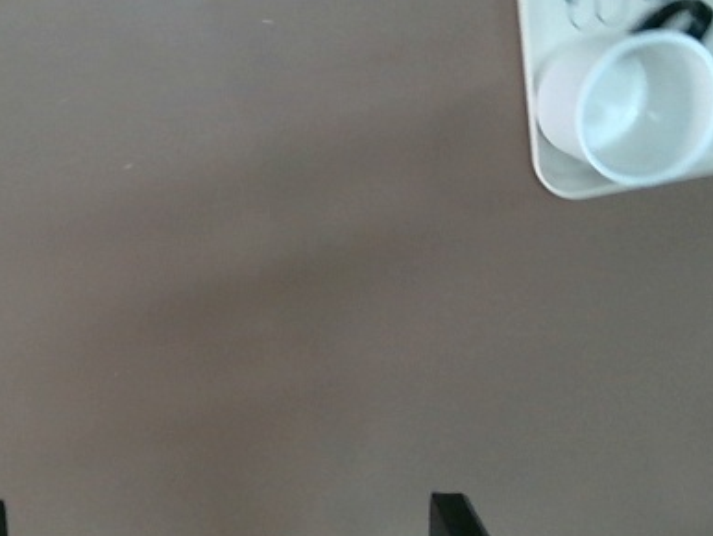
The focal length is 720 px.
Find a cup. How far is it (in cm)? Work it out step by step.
Position in the image: (628, 104)
Opposite edges: (611, 35), (672, 178)
Apparent span = √((672 − 611)² + (178 − 35)²) = 155 px
Real span ≈ 10.3 cm
Distance = focal length × real span / apparent span = 720 × 10.3 / 155 = 47.8 cm
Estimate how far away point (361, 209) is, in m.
0.542
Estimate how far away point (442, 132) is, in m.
0.528
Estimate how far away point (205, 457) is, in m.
0.600
